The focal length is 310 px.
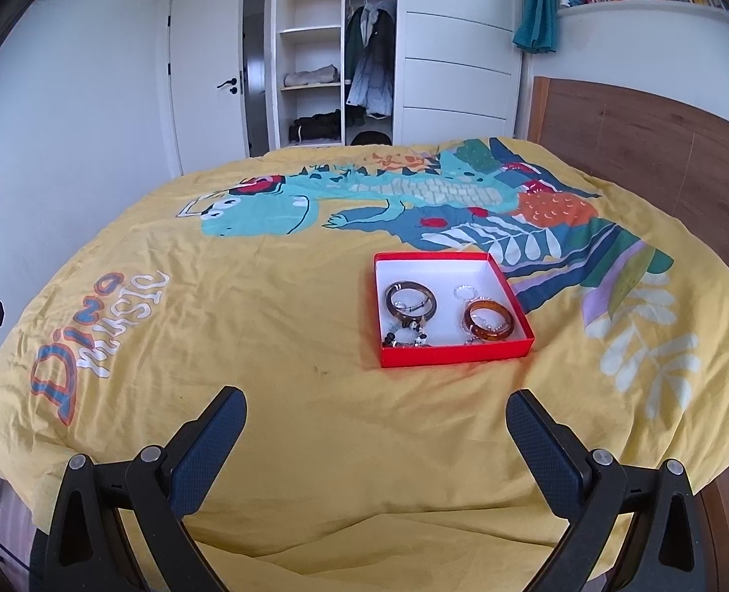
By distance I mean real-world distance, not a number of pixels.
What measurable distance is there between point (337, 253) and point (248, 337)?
0.239 m

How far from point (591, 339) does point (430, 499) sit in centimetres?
32.6

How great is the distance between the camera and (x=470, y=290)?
0.475 meters

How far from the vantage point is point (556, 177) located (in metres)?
0.778

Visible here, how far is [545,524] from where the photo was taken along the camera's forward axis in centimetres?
18.7

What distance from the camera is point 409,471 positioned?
0.257 meters

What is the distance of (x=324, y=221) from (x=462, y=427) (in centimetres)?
53.4

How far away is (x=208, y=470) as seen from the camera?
0.072 m

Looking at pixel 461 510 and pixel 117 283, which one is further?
pixel 117 283

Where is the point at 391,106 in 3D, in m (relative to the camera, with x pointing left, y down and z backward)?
(-0.138, -1.045, -1.449)

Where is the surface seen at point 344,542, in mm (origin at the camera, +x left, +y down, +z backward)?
(20, 215, -203)

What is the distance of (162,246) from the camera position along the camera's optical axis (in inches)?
24.34

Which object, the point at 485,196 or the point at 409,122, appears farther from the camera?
the point at 409,122

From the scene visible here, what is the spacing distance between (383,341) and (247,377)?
7.11 inches

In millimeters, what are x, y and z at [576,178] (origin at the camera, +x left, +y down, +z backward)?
(-677, -386, -759)

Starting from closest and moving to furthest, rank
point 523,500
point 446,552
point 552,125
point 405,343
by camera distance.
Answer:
1. point 446,552
2. point 523,500
3. point 405,343
4. point 552,125

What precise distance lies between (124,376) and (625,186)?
1405 mm

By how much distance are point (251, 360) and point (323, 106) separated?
1.893 metres

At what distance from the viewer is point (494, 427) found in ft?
0.945

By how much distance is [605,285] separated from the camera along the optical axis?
17.06 inches

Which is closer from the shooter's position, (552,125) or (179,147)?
(552,125)

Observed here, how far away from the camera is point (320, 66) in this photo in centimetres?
165.3

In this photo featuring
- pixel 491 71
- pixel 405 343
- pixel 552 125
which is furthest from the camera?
pixel 491 71
